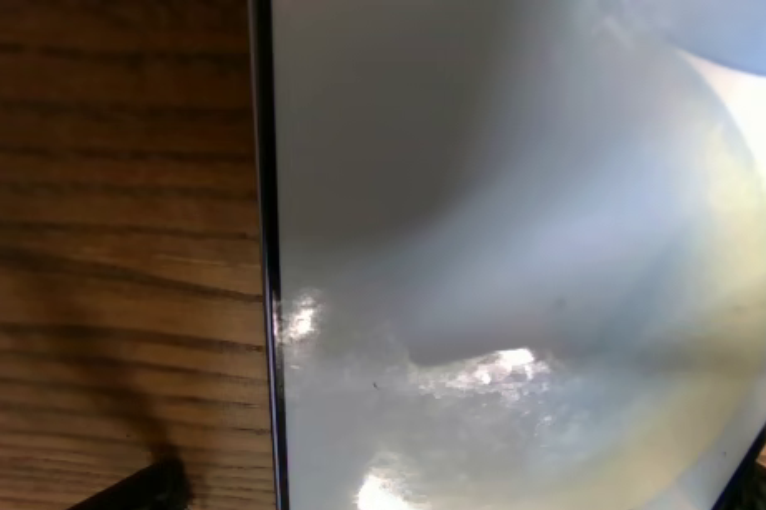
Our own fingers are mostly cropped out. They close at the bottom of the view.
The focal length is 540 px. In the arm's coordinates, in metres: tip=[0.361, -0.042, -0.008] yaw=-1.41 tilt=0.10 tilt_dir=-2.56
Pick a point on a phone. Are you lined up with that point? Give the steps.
Phone: at (592, 190)
Going straight down, the gripper lands at: (427, 478)
Gap right in the picture ≈ 0.021 m
Gap up in the picture ≈ 0.054 m
Picture right, in the arm's axes = (cos(yaw), sin(yaw)) = (cos(-1.41), sin(-1.41)) = (0.160, -0.987)
Picture up, in the arm's axes = (-sin(yaw), cos(yaw)) = (0.987, 0.160)
Move = gap right * picture right + gap up * picture up = 0.021 * (0.160, -0.987) + 0.054 * (0.987, 0.160) = (0.057, -0.012) m
Target = tip + move = (0.361, -0.042) + (0.057, -0.012) = (0.418, -0.054) m
Distance to move = sqrt(0.057^2 + (-0.012)^2) = 0.058 m
Lined up (within 0.02 m)? 0.058 >= 0.02, so no
